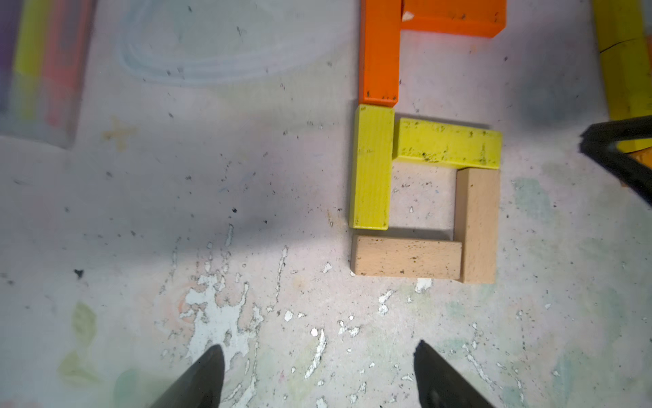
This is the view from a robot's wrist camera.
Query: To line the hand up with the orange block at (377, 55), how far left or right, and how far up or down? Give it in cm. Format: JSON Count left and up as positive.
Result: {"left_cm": -4.4, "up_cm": 11.2}
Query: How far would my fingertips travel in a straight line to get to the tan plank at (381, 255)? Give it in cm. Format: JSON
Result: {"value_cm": 9.8}
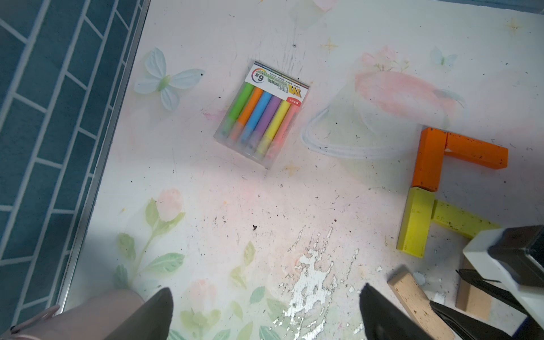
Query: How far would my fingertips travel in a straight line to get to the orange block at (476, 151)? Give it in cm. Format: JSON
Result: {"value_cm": 38.4}
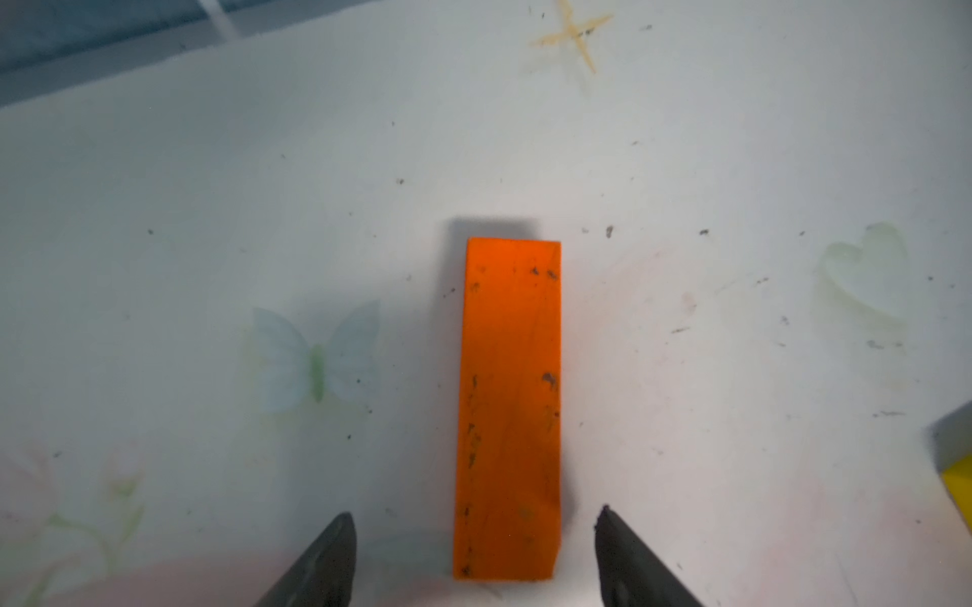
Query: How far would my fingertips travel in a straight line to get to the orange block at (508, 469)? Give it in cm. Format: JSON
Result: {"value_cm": 1.7}
